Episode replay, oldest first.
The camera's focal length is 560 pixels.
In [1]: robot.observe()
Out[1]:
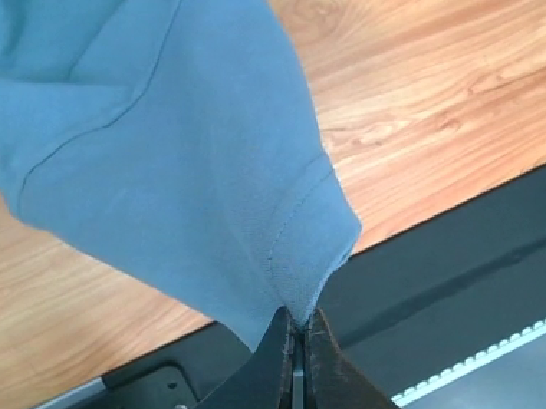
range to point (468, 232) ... 417 millimetres
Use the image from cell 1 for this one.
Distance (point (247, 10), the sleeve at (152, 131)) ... 84 millimetres
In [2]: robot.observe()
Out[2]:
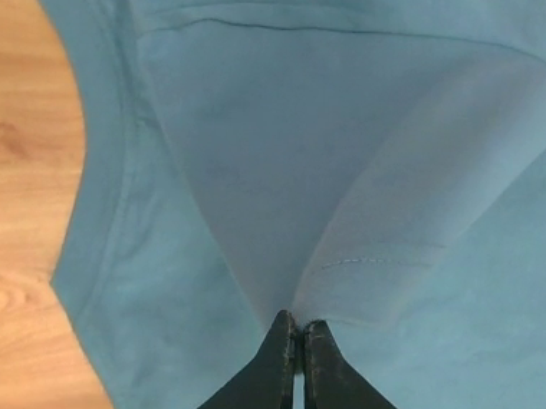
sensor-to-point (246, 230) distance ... 308 millimetres
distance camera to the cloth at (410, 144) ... 296 millimetres
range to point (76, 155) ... 306 millimetres
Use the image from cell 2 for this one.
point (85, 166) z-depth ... 308 millimetres
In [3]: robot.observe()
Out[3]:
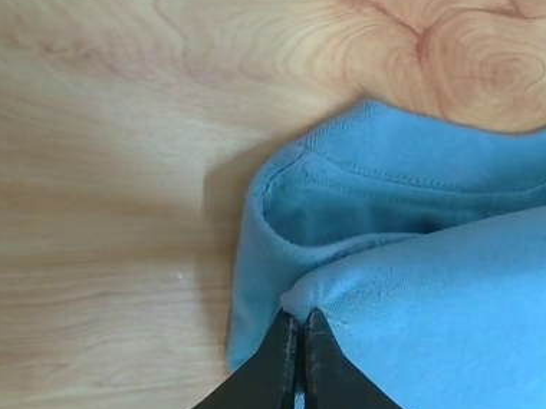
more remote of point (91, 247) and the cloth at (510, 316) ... the cloth at (510, 316)
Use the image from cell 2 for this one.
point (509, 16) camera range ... 322 millimetres
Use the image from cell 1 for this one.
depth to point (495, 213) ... 419 millimetres
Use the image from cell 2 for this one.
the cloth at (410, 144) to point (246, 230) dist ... 99 millimetres
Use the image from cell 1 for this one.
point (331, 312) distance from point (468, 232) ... 120 millimetres
